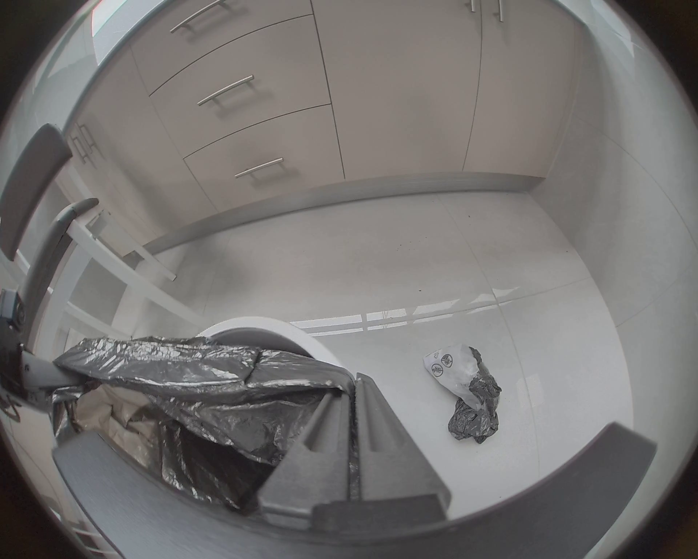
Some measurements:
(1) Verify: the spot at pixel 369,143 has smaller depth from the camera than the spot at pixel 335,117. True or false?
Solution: False
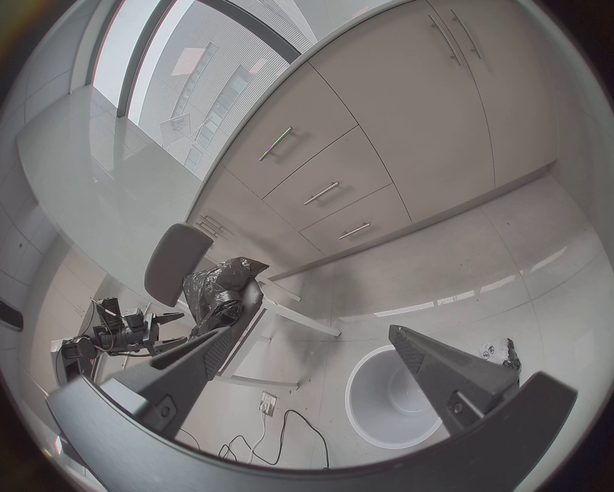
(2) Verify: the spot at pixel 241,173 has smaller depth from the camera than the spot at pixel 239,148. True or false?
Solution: False
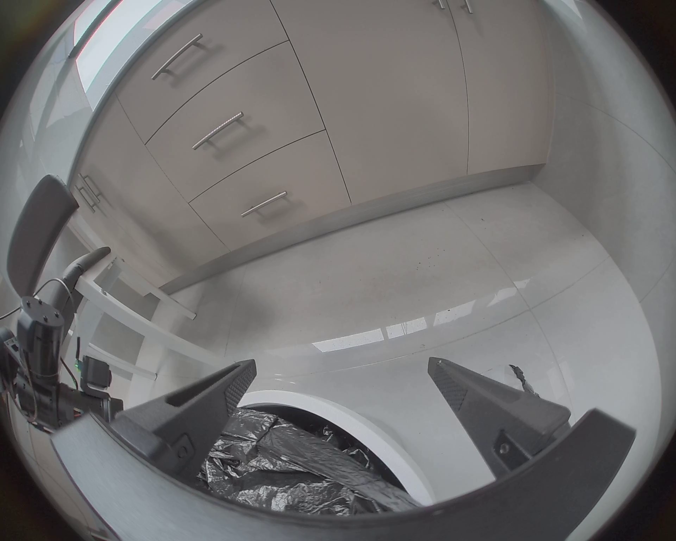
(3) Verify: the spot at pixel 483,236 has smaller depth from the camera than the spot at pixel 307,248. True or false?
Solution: True
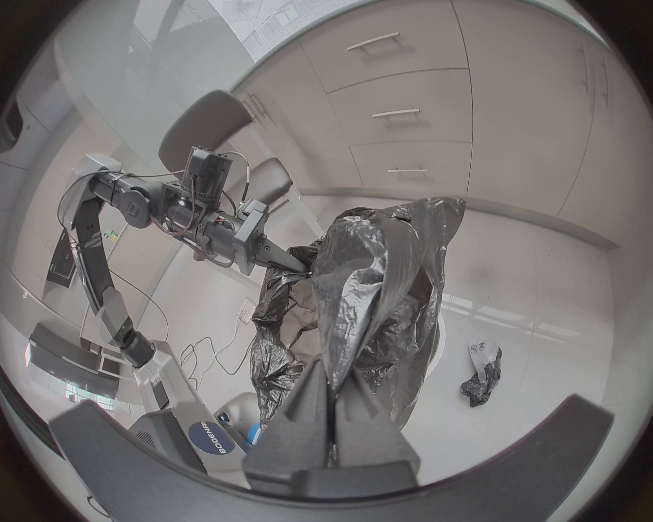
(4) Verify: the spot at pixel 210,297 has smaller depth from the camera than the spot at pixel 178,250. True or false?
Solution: True
